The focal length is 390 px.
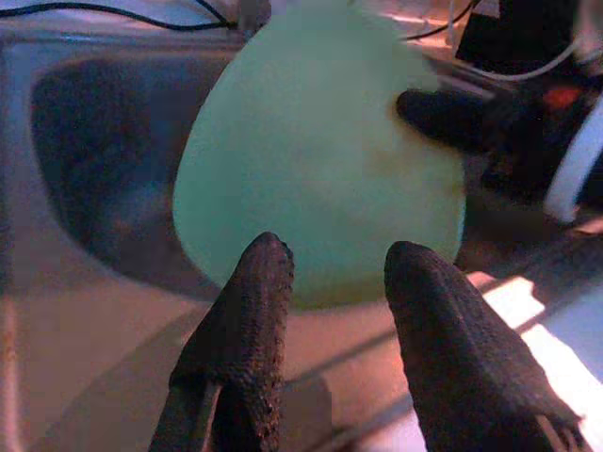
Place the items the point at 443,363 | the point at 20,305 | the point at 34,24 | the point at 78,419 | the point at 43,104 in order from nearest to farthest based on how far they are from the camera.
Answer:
the point at 443,363 → the point at 78,419 → the point at 20,305 → the point at 43,104 → the point at 34,24

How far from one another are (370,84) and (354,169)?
5.6 centimetres

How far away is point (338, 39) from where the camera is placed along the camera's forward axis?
0.784ft

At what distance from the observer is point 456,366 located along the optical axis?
2.41 inches

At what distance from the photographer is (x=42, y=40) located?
1.167 ft

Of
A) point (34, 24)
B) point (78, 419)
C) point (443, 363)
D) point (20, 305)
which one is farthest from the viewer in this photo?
point (34, 24)

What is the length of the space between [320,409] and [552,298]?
0.13 m

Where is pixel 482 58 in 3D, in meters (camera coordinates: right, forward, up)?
(0.268, 0.555, 0.254)

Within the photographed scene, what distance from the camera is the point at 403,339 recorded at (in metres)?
0.08

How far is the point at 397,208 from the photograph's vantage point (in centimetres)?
22.7

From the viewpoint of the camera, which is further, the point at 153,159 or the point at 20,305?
the point at 153,159

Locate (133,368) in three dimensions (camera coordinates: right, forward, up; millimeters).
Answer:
(-49, 111, -40)

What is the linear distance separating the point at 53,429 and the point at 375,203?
0.18 m

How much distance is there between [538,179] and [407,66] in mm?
104

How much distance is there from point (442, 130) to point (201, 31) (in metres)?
0.38

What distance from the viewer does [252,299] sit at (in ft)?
0.23

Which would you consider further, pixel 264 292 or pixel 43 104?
pixel 43 104

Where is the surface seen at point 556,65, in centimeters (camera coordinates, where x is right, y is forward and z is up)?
(31.4, 46.2, 20.4)

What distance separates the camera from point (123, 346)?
11.7 centimetres

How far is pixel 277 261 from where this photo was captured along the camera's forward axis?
8.5 cm

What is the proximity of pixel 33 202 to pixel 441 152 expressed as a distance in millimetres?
217

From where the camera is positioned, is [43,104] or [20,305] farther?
[43,104]

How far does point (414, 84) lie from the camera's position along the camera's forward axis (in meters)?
0.23
